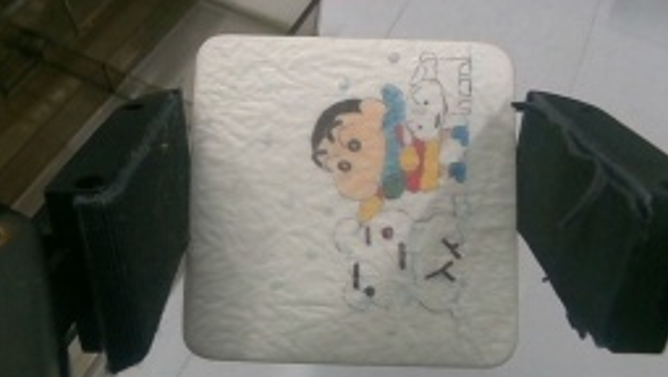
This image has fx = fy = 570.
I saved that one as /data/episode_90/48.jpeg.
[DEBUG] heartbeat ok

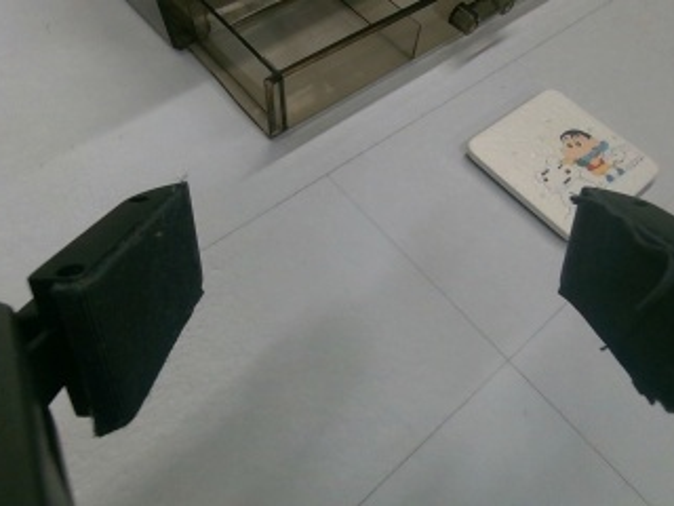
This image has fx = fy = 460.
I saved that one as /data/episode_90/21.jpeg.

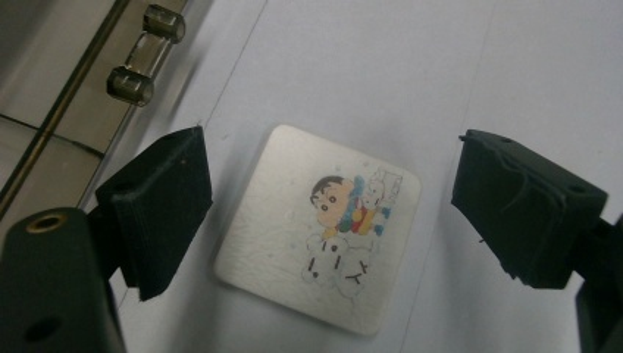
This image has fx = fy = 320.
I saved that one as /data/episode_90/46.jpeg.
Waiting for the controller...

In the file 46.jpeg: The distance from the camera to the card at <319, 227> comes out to 11.0 cm.
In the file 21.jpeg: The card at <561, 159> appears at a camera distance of 17.7 cm.
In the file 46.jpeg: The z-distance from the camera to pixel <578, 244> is 6.7 cm.
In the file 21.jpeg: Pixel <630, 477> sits 12.7 cm from the camera.
